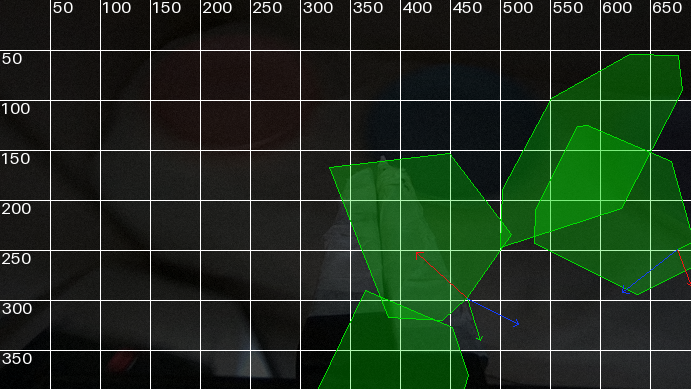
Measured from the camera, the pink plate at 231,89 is 16.5 in away.
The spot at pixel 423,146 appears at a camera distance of 14.5 in.
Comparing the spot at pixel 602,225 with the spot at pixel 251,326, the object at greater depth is the spot at pixel 251,326.
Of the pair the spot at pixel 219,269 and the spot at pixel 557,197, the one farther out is the spot at pixel 219,269.
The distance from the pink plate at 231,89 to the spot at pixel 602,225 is 16.3 in.
